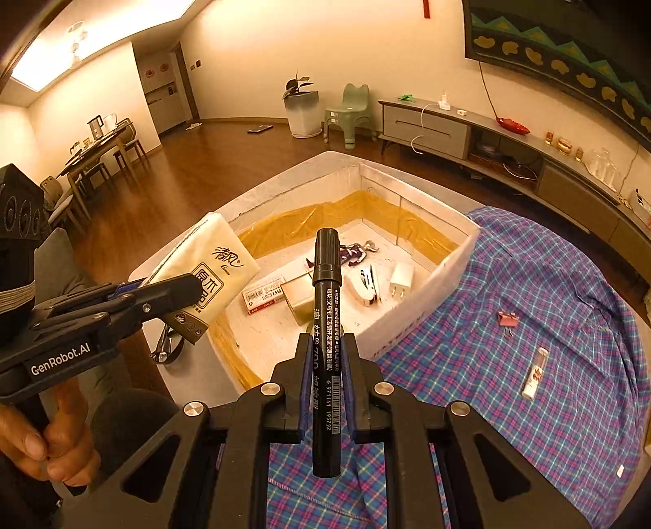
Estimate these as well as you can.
What is the depth value of the marker at (326, 293) in centimetres?
12.7

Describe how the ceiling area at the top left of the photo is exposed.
It is very bright and looks overexposed.

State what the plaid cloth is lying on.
The plaid cloth is lying on the light-coloured table.

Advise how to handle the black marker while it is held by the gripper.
Keep a steady, gentle grip around its barrel and leave the cap on so it doesn't leave ink marks.

what is distance of the tissue pack at (208, 265) to the camera
Answer in centimetres.
14.2

From the camera, how far is the box at (456, 261) in centimetres?
23.9

